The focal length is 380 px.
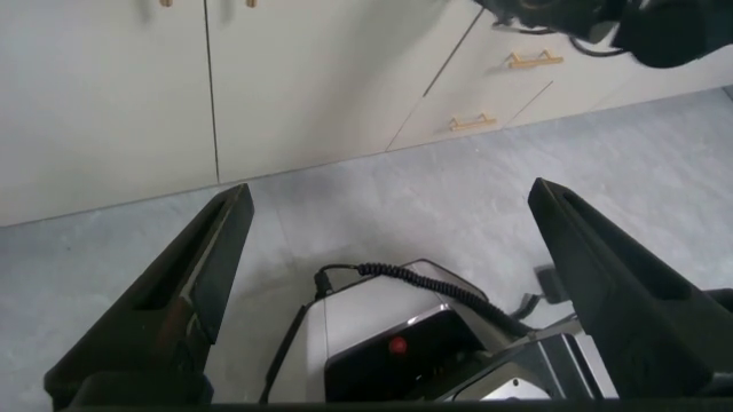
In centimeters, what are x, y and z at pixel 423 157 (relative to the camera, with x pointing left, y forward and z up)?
(-15.0, 98.5, 13.6)

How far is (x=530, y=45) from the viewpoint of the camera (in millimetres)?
643

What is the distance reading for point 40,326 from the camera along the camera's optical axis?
2.061ft

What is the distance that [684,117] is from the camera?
4.912 ft

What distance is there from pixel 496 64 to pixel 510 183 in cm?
50.6

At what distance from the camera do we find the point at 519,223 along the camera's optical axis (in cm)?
107.7

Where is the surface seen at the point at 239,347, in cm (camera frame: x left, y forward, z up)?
(25.6, 75.2, -28.1)

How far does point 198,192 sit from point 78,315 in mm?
297

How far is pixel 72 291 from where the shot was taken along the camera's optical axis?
651 millimetres

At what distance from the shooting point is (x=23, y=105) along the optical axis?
35.9 centimetres

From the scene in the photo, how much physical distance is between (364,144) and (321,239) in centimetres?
23.8

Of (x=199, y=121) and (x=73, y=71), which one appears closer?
(x=73, y=71)

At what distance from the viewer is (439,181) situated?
99.4 cm

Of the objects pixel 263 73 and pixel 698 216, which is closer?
pixel 263 73

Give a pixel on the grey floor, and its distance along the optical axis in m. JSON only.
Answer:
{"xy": [378, 218], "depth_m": 0.910}

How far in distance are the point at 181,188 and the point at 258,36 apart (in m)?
0.350

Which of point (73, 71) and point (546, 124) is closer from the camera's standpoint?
point (73, 71)

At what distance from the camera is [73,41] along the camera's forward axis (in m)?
0.319
